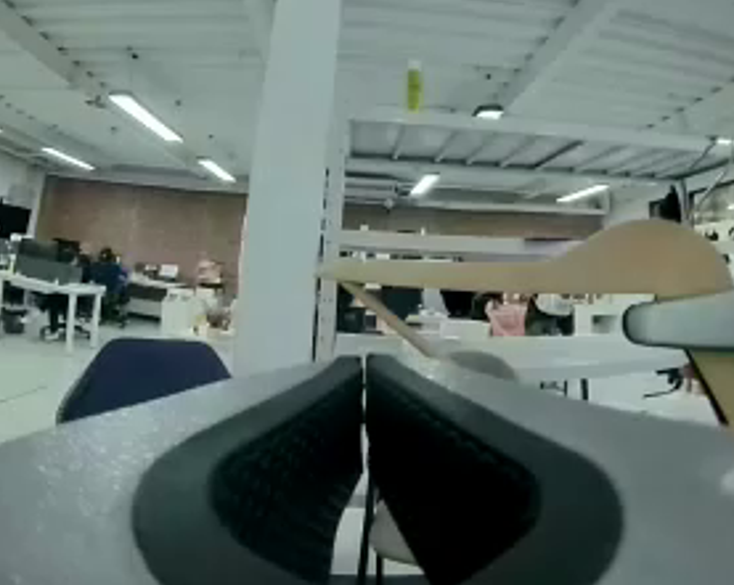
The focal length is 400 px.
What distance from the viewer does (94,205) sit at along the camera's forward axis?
5326mm

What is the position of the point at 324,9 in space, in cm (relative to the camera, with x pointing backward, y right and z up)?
(-111.7, -15.2, 94.7)

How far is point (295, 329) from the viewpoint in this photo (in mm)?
1207

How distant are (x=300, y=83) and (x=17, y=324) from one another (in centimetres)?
546.9

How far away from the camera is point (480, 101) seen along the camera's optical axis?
129.63 inches

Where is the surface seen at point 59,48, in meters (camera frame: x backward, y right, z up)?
(-2.482, -2.702, 1.878)

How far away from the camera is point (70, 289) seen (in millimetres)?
4123

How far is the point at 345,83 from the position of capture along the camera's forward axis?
3088 millimetres

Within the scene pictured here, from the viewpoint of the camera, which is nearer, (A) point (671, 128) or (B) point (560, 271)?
(B) point (560, 271)

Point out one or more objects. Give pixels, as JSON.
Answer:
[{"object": "hanger", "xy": [642, 266]}]

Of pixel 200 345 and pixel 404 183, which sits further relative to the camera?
pixel 404 183

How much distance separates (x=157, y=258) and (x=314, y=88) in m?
5.179

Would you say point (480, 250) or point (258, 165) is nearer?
point (258, 165)

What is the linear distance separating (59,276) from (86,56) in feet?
8.683

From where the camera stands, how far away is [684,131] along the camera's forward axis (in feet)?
11.671

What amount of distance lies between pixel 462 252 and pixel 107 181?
19.543 feet

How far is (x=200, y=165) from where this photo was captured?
507.1 centimetres

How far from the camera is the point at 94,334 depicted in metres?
4.754
